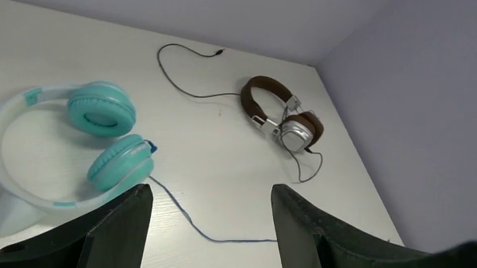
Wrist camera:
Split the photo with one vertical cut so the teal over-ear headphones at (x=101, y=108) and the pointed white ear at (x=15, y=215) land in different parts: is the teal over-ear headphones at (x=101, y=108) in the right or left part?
right

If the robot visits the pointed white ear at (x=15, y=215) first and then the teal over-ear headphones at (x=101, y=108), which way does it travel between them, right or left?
right

